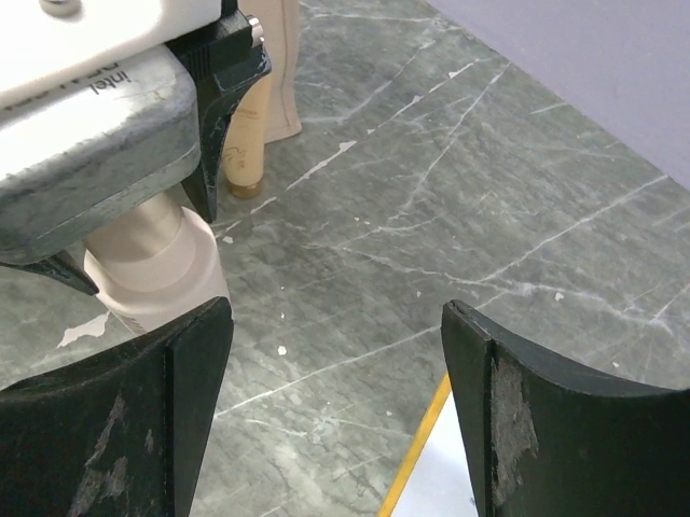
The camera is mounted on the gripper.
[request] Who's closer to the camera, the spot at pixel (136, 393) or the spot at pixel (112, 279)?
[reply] The spot at pixel (136, 393)
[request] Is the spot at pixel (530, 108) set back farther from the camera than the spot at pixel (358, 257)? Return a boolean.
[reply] True
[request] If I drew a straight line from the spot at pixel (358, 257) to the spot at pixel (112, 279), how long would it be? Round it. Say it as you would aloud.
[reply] Twenty-two centimetres
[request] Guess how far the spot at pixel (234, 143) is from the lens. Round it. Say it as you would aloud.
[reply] Thirty-four centimetres
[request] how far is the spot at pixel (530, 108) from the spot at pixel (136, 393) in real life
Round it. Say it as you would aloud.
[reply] Fifty-six centimetres
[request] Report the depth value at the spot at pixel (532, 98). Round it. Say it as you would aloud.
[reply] Fifty-four centimetres
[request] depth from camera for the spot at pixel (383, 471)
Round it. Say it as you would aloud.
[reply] Thirty-one centimetres
